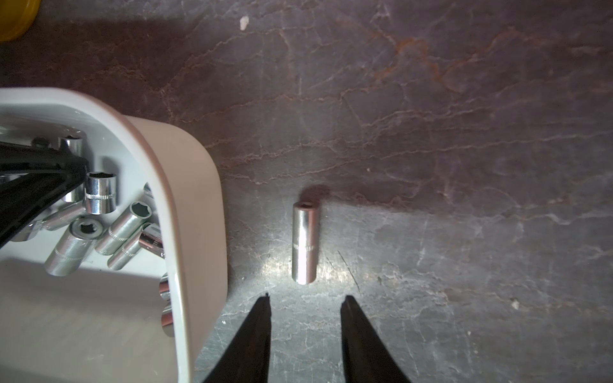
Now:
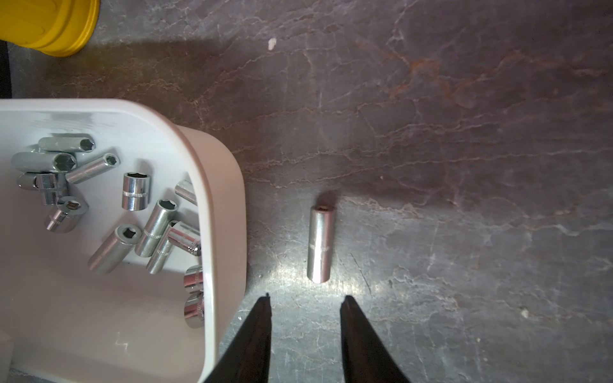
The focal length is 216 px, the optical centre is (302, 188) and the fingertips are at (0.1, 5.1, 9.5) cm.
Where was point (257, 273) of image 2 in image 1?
[239, 275]
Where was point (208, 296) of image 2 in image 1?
[175, 303]
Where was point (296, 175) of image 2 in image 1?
[276, 170]
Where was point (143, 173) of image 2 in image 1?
[108, 173]
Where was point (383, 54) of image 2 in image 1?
[367, 33]
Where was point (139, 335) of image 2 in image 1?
[112, 348]
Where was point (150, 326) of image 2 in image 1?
[123, 336]
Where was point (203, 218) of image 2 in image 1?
[164, 218]
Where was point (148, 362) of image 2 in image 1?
[120, 378]
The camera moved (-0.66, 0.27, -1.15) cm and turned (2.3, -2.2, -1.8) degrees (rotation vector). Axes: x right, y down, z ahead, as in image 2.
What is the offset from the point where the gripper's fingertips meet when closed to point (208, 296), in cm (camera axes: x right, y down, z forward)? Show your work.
In image 1: (175, 303)
Lens distortion: small
With the camera's turn undone = (175, 303) rotated by (-2.3, 2.2, 1.8) degrees = (180, 308)
Shift in x = 180 - 208 = -28 px
Pixels from centre = 180 - 302 = -122 px
Depth = (focal length * move right - pixels from centre * move ahead) / shift = (216 * (-0.66) - (-122) * (-1.15)) / (-28) = (-142.56 - 140.3) / (-28) = -282.86 / (-28) = 10.1 cm
Right of the camera ~ -4.4 cm
Down from the camera ~ 4.7 cm
From the fingertips = (right, down, depth) - fingertips = (-4.4, 4.7, 10.1) - (0.1, 5.1, 9.5) = (-4.5, -0.4, 0.6) cm
Is that point where the fingertips would close? maybe
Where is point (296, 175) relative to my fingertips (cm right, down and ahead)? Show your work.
In image 1: (276, 170)
Lens distortion: small
With the camera's turn undone = (276, 170) rotated by (-2.3, 2.2, 1.8) degrees = (285, 178)
Shift in x = 285 - 296 = -11 px
Pixels from centre = 285 - 302 = -17 px
Depth = (focal length * move right - pixels from centre * move ahead) / shift = (216 * (-0.66) - (-17) * (-1.15)) / (-11) = (-142.56 - 19.55) / (-11) = -162.11 / (-11) = 14.7 cm
Right of the camera = (x - centre x) * depth / focal length = (296 - 302) * 14.7 / 216 = -0.4 cm
Down from the camera = (y - centre y) * depth / focal length = (175 - 188) * 14.7 / 216 = -0.9 cm
From the fingertips = (right, down, depth) - fingertips = (-0.4, -0.9, 14.7) - (0.1, 5.1, 9.5) = (-0.5, -6.0, 5.2) cm
Is that point where the fingertips would close? no
